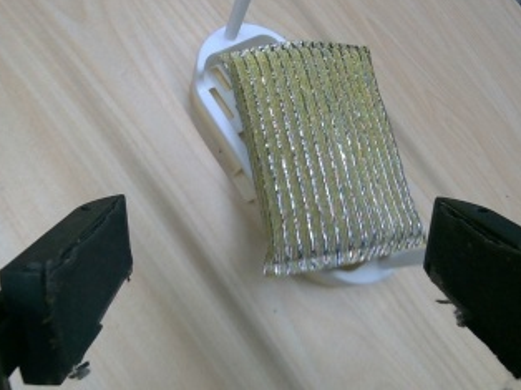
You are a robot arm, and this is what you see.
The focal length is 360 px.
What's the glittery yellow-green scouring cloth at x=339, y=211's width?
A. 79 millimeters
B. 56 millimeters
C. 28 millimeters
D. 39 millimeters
A. 79 millimeters
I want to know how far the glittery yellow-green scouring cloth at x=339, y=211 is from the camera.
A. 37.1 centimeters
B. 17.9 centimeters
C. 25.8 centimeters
B. 17.9 centimeters
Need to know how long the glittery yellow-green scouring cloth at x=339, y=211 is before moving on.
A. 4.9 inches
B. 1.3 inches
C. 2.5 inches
A. 4.9 inches
